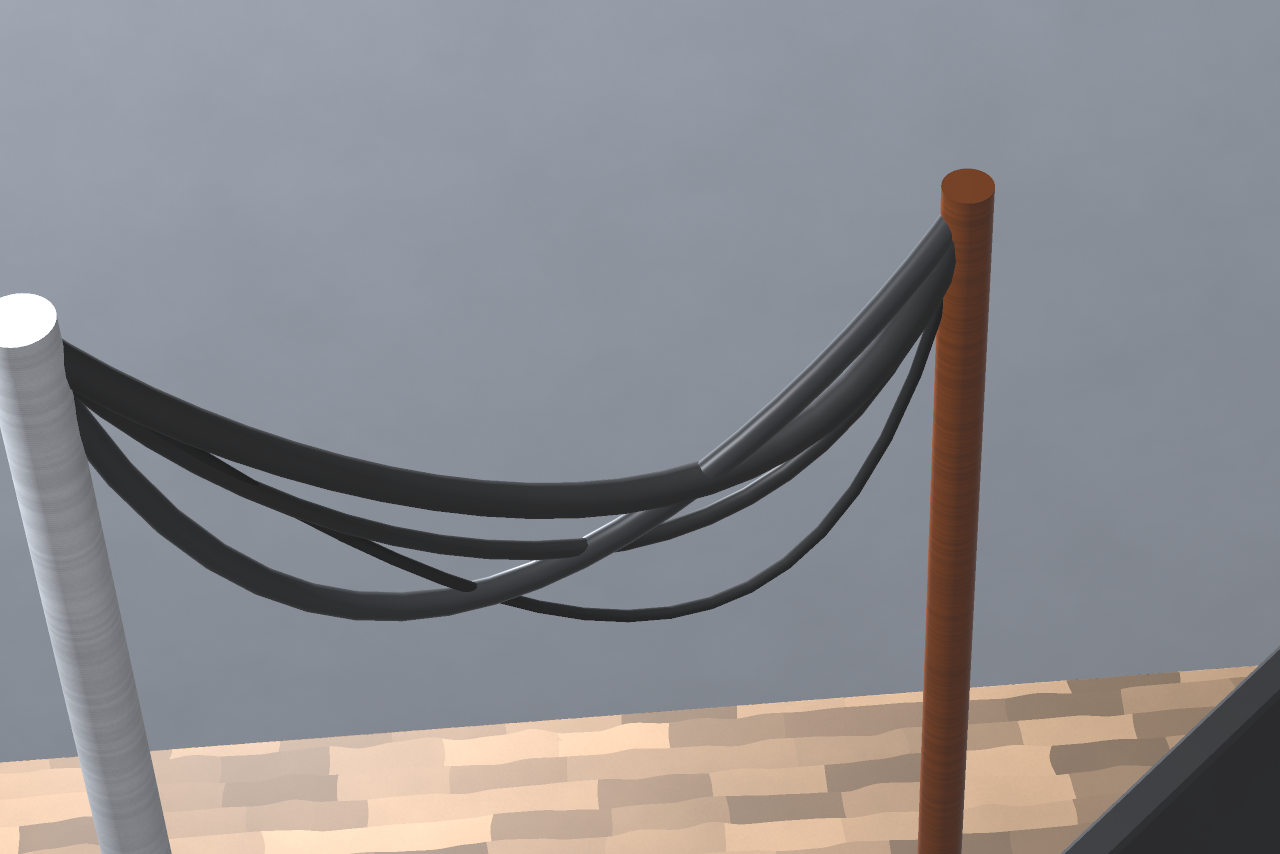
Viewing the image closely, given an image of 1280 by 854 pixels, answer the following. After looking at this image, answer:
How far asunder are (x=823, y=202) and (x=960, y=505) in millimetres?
626

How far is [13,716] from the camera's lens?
170.0 cm

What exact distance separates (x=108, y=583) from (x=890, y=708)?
0.50 meters

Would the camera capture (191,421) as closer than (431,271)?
Yes

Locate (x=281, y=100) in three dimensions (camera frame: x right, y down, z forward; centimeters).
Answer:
(-15.1, -13.8, 143.7)

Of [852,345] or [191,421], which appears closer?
[191,421]

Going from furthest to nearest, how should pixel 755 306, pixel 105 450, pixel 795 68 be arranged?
pixel 755 306
pixel 795 68
pixel 105 450

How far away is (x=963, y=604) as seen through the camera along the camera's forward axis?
35.91 inches

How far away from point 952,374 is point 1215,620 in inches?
35.22

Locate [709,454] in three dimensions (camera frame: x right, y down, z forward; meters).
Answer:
(0.017, 0.007, 0.849)

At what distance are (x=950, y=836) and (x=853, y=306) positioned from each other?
0.59 meters

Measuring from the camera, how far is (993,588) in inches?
66.33

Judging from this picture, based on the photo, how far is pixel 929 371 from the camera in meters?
1.58

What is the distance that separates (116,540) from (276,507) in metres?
0.83

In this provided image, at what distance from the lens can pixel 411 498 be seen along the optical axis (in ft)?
2.67

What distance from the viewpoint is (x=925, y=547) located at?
5.447 ft

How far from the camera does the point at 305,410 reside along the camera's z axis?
5.136ft

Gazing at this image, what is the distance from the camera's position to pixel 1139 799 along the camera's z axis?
2.105ft

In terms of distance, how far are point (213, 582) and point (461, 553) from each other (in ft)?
2.70

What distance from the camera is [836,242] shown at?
151.6 centimetres

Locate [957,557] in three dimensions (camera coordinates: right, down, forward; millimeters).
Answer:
(84, 34, 898)

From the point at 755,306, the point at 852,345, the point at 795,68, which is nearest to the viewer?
the point at 852,345
